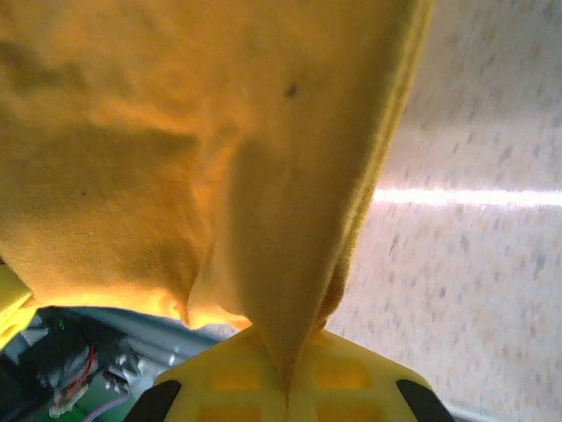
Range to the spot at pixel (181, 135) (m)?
approx. 0.147 m
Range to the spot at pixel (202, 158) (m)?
approx. 0.146 m
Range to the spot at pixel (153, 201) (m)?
approx. 0.154 m
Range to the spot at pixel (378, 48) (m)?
approx. 0.102 m
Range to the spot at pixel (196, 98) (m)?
approx. 0.142 m
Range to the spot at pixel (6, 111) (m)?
approx. 0.152 m
